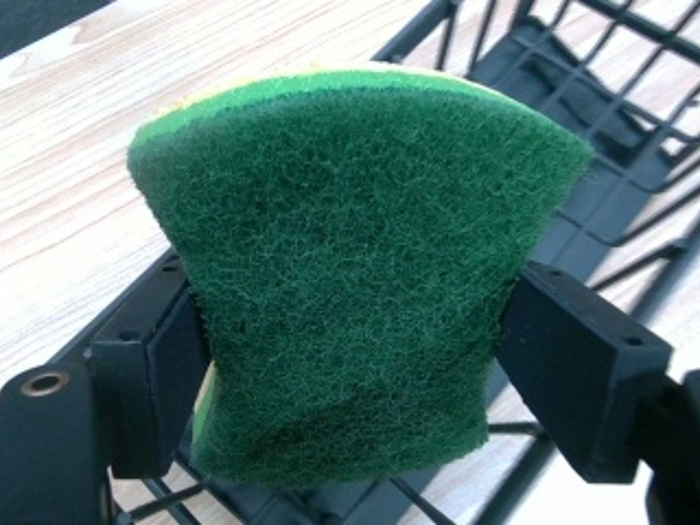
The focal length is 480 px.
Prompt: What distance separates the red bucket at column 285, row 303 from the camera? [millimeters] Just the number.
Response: Red bucket not visible

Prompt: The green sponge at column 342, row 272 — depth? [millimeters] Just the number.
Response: 80

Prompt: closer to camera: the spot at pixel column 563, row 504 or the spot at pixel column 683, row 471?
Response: spot at pixel column 683, row 471

